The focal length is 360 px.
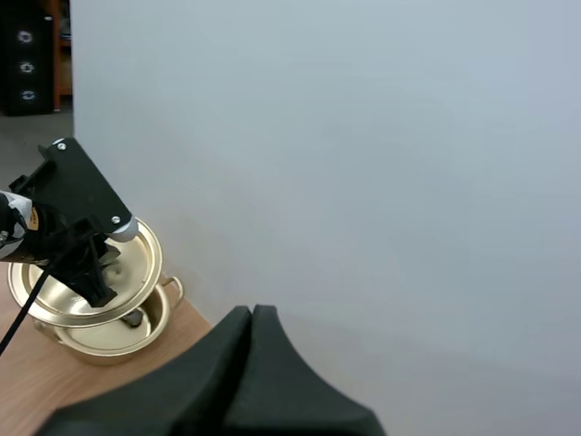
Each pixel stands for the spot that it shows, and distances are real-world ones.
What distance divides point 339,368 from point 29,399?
42.8 cm

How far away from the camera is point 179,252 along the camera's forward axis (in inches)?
26.14

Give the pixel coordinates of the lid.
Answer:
[66, 297]

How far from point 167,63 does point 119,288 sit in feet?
1.061

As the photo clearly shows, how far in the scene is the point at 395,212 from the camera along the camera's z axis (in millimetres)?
393

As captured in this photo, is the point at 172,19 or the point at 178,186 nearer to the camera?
the point at 172,19

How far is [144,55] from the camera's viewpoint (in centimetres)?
54.3

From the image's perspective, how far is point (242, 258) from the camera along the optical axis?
22.14 inches

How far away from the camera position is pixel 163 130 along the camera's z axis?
576mm

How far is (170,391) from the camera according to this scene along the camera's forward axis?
0.060 m

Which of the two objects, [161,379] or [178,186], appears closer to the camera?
[161,379]

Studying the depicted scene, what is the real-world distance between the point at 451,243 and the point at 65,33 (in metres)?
2.065

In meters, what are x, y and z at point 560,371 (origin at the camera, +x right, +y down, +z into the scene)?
(0.265, 0.151, 0.344)

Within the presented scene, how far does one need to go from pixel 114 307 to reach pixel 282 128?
300 mm

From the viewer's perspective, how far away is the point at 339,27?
0.368m

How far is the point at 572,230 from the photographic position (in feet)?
0.999

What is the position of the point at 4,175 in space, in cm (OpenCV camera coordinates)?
(-126.3, -18.8, 158.1)

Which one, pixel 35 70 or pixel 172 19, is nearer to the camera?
pixel 172 19
